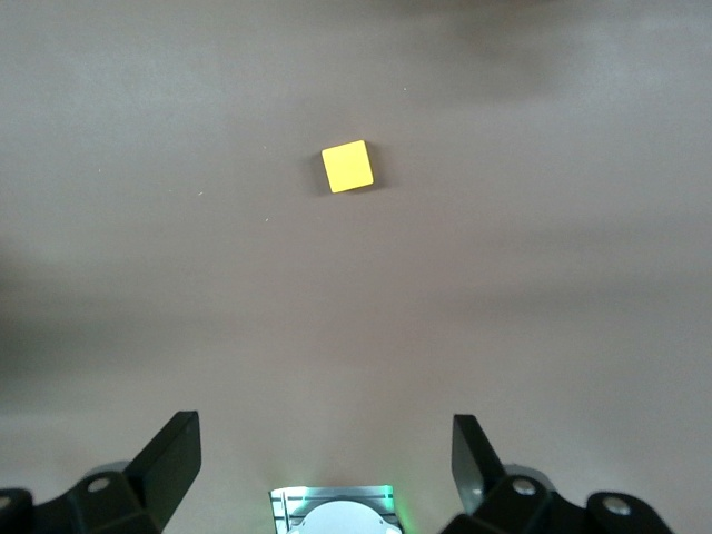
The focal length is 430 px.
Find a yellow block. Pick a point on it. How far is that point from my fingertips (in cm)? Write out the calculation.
Where the fingertips would meet: at (330, 425), depth ~ 16.4 cm
Yellow block: at (347, 164), depth ~ 48.9 cm
Ahead = object depth - fingertip depth = 48.9 - 16.4 = 32.5 cm
Right of the fingertips ~ -0.2 cm
Down from the fingertips ~ -17.9 cm
Straight-line distance = sqrt(ahead**2 + right**2 + down**2) = sqrt(32.5**2 + (-0.2)**2 + (-17.9)**2) = 37.1 cm
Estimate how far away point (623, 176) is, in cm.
53.1
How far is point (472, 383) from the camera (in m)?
0.620
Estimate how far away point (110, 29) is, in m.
0.496
